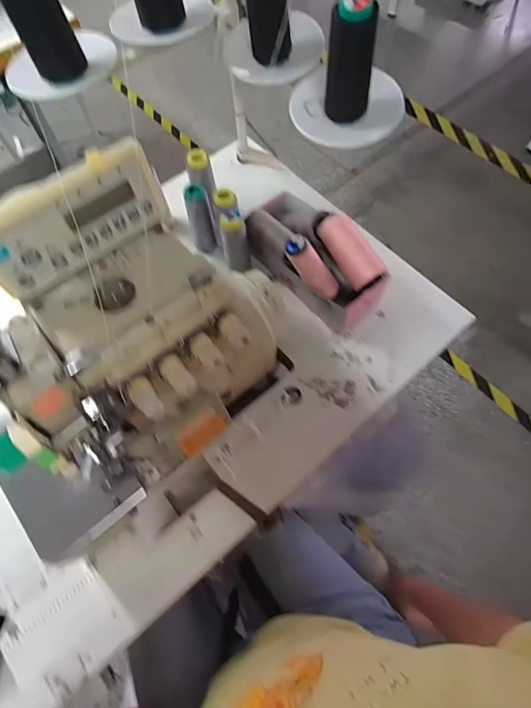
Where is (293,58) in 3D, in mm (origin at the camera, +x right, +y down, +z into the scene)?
(35, -367, 482)

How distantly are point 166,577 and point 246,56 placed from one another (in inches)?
25.04

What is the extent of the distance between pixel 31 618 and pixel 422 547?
1040 mm

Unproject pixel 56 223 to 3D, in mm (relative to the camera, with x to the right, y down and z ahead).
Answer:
(-166, -103, 306)

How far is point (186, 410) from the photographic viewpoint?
0.428 m

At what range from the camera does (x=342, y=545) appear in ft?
2.857

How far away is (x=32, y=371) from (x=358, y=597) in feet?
1.661

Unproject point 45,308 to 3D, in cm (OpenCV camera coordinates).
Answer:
(-19.7, -4.1, 34.7)

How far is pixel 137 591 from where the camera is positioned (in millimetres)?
439

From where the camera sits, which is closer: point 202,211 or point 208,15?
point 208,15

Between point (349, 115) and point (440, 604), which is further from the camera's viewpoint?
point (440, 604)

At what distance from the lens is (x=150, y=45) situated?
46.7 cm

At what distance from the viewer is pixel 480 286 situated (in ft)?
5.256

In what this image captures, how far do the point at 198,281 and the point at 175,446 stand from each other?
20.2 centimetres

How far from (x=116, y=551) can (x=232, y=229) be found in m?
0.427

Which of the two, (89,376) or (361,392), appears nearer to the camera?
(89,376)

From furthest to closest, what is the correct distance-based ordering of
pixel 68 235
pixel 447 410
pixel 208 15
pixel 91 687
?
pixel 447 410, pixel 91 687, pixel 208 15, pixel 68 235

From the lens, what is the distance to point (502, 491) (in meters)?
1.235

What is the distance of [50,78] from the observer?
437mm

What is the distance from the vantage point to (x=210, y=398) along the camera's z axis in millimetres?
436

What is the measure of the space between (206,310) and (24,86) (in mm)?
343

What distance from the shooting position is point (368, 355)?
55.2 centimetres

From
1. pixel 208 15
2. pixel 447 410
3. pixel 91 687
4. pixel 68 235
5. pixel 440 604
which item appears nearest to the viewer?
pixel 68 235
